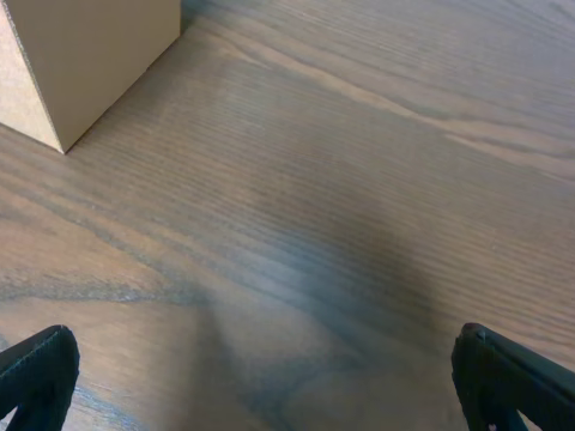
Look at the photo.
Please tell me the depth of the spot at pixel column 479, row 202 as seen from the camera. 27cm.
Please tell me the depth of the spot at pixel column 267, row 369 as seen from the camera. 18cm.
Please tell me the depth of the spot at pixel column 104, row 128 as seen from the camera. 23cm.
